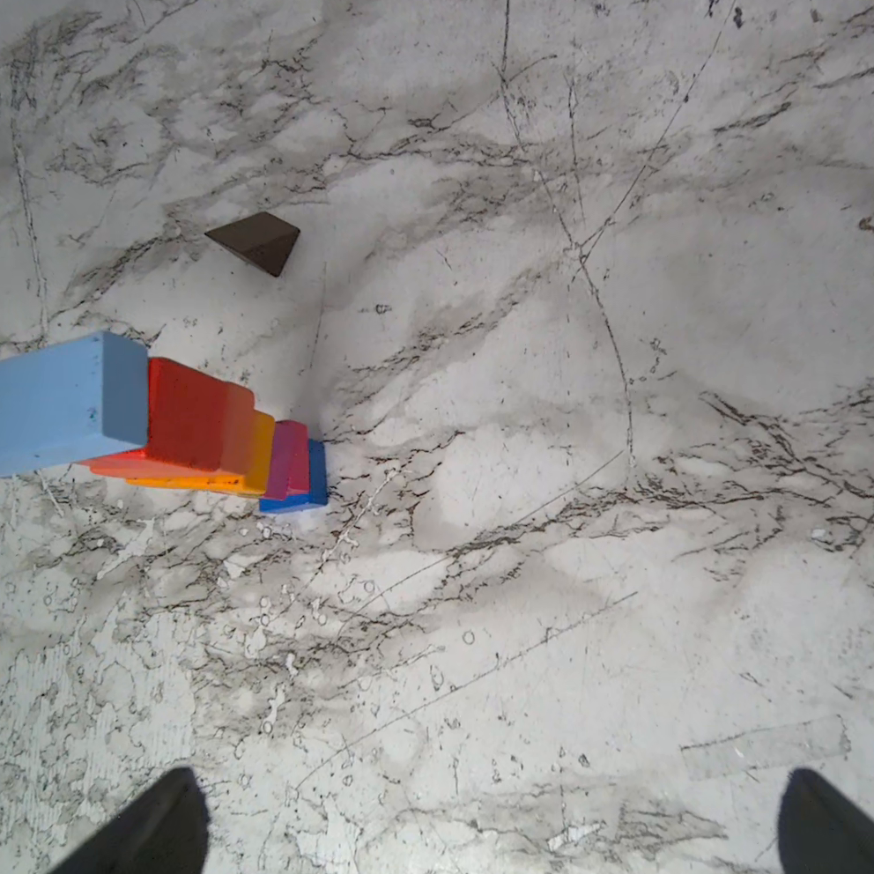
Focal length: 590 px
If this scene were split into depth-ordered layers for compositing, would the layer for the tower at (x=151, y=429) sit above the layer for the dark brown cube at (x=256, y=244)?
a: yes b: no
a: yes
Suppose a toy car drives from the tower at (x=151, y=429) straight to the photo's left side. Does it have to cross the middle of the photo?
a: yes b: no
b: no
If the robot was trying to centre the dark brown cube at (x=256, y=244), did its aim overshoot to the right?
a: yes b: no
a: yes
